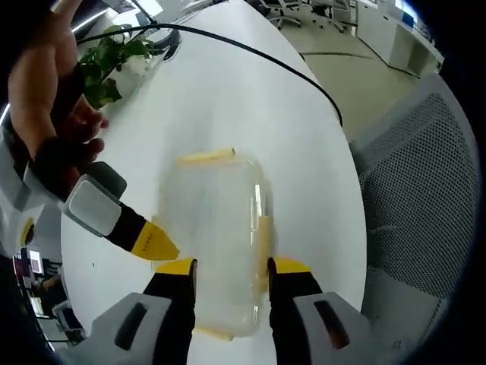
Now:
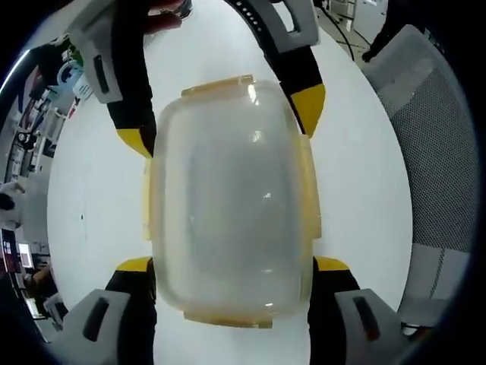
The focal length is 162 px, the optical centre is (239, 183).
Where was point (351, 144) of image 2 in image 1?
hidden
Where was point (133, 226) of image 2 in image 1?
[134, 286]
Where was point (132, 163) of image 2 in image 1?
hidden
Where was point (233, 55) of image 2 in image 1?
[200, 137]
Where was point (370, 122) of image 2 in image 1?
[331, 236]
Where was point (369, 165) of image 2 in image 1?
hidden
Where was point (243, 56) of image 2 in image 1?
[208, 141]
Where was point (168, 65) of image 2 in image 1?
[147, 136]
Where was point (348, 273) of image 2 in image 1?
on the gripper
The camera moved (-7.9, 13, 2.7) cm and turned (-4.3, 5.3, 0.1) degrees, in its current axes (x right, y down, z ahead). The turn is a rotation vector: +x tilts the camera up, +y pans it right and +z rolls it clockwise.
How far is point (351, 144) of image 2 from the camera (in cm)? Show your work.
Match in image 1: hidden, so can't triangulate
Estimated depth ≈ 15.2 cm
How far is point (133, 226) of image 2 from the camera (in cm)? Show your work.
Match in image 1: (134, 286)
Lens distortion: too large to triangulate
Estimated depth ≈ 18.9 cm
